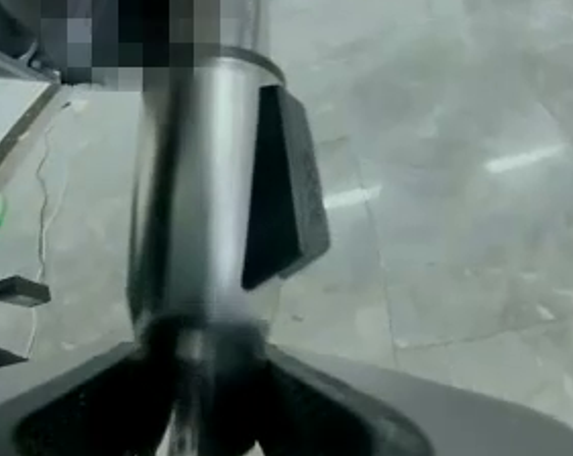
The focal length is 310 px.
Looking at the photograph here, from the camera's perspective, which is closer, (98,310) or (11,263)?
(98,310)

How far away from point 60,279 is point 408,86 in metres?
1.003

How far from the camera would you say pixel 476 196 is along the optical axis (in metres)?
0.509

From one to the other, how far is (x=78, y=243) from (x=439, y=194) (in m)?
0.852

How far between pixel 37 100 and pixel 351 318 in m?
2.371

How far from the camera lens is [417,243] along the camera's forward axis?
19.54 inches

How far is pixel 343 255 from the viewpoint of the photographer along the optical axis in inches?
20.45

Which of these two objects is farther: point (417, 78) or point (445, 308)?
point (417, 78)

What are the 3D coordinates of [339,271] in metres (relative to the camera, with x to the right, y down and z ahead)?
(0.084, 0.069, 0.507)

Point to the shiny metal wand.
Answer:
(194,196)

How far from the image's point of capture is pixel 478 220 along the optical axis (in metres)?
0.485

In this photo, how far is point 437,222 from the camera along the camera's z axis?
504 mm

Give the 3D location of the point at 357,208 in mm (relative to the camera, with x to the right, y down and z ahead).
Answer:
(126, -33, 561)

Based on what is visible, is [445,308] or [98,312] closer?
[445,308]

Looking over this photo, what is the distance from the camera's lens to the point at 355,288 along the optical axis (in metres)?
0.484

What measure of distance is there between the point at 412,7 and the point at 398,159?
29.37 inches

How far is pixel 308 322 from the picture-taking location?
0.472 m

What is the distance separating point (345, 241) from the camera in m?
0.532
